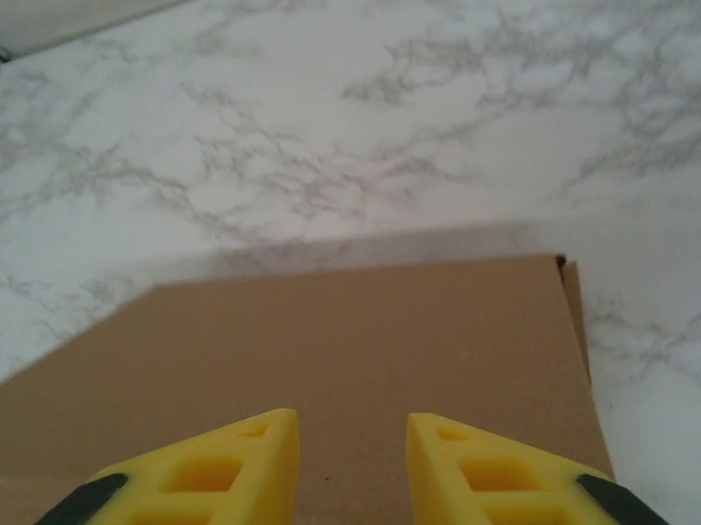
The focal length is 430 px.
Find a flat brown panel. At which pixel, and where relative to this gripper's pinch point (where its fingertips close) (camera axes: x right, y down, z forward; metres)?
(362, 329), offset (0.005, -0.007, 0.104)

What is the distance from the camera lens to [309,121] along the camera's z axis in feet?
1.221

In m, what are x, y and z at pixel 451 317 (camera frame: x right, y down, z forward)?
(0.045, 0.023, 0.191)

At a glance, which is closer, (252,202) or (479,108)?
(479,108)

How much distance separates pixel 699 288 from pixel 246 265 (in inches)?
11.90

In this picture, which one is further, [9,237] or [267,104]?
[9,237]

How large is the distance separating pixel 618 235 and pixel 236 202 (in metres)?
0.290

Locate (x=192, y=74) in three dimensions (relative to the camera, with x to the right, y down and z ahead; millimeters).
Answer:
(-166, -201, 449)

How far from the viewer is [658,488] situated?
0.219 meters

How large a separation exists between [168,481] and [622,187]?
0.291 meters

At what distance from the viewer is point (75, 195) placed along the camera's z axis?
0.468m

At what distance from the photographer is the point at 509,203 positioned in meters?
0.288

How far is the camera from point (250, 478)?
63 mm

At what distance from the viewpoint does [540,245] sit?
0.272 m

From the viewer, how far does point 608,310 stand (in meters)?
0.249

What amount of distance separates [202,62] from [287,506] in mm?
471

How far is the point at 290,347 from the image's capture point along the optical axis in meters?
0.197

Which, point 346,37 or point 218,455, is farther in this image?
point 346,37
